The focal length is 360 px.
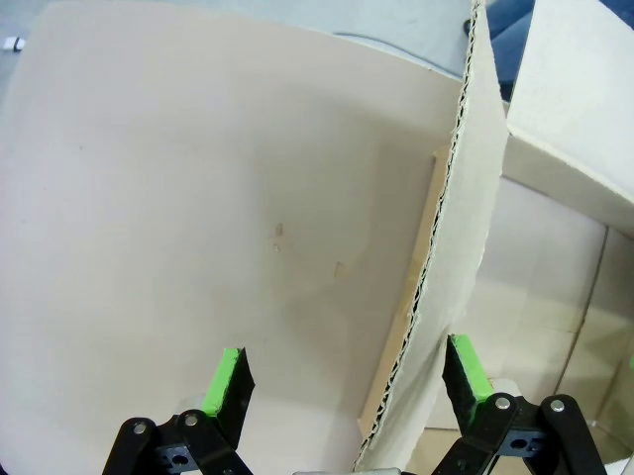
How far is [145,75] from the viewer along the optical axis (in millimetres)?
248

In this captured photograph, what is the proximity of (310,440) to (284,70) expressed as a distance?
32.8cm

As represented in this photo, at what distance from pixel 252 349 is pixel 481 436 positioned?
23.5 cm

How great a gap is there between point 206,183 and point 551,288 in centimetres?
34.0

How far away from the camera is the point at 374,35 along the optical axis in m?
1.138

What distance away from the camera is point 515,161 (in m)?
0.235

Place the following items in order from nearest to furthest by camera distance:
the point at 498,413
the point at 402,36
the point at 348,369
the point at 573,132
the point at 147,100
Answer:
the point at 498,413 < the point at 573,132 < the point at 147,100 < the point at 348,369 < the point at 402,36

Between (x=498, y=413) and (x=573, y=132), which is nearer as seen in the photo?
(x=498, y=413)

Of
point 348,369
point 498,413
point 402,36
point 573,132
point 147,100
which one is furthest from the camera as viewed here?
point 402,36

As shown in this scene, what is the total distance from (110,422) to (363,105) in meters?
0.375

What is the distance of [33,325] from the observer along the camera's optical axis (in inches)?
10.32

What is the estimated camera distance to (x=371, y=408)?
303mm

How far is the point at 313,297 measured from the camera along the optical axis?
28.8cm

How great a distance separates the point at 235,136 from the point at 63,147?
0.160m

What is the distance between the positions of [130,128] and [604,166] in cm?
36.5

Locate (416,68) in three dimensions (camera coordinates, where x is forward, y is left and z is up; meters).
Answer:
(0.273, -0.079, 0.161)

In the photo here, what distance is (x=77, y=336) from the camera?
0.269 metres

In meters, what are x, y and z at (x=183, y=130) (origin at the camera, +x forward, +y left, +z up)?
(0.259, 0.112, 0.100)

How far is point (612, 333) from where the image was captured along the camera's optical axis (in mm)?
337

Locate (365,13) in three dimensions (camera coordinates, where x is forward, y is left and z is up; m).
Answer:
(1.122, -0.153, 0.906)

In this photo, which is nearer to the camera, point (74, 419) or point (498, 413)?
point (498, 413)

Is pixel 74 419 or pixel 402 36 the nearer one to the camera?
pixel 74 419

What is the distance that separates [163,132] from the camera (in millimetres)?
257
